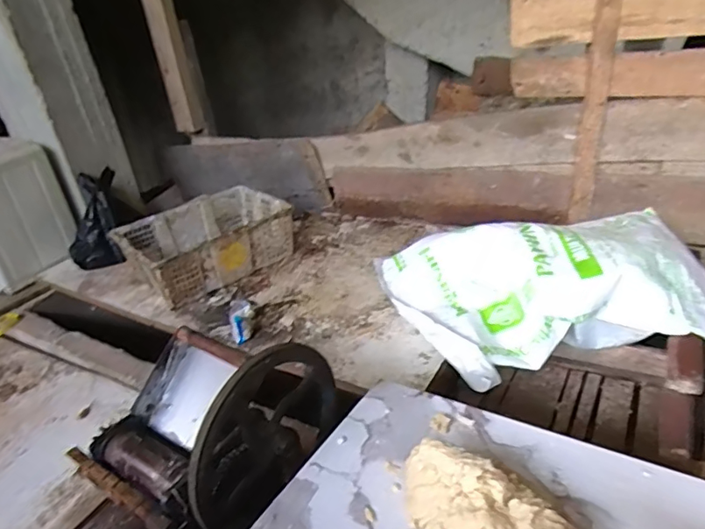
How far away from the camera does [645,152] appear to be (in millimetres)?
1371

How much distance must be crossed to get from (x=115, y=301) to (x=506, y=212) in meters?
1.232

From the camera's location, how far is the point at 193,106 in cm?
207.9

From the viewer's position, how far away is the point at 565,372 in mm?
1263

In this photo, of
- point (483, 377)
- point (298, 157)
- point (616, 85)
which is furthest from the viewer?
point (298, 157)

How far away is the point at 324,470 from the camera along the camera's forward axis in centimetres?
62.8

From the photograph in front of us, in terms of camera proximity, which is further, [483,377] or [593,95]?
[593,95]

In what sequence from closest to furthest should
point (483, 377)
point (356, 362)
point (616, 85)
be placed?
point (483, 377)
point (356, 362)
point (616, 85)

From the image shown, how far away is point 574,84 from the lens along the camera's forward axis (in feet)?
4.533

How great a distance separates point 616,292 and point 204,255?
40.82 inches

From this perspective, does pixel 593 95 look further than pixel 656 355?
Yes

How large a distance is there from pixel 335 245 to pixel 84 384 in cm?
81.0

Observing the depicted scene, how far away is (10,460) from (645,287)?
132.7 cm

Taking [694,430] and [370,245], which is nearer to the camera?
[694,430]

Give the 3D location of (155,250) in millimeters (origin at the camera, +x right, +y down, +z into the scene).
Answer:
(-640, -47, 1656)

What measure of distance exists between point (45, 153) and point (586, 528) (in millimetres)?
1828

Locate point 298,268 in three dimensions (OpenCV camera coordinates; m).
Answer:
(-0.166, 0.012, 1.557)

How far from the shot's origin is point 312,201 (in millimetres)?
1997

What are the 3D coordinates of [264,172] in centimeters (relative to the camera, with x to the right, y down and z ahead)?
(-34.8, -36.0, 200.5)

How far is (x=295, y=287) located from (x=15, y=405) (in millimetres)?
732

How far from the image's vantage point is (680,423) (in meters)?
0.994

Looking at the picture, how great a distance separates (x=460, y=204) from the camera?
1.672m

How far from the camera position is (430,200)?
5.632ft
